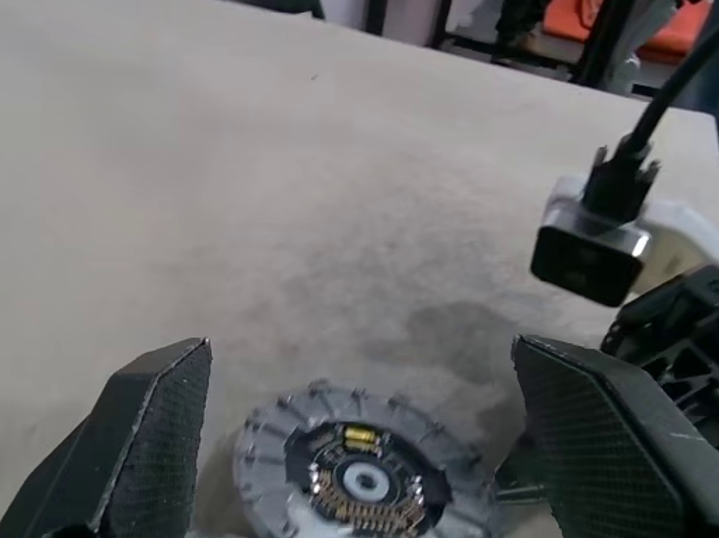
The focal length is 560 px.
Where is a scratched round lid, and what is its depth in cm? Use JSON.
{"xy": [376, 500], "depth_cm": 17.0}
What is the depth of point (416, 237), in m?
0.30
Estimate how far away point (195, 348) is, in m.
0.10
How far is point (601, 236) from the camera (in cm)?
20.3
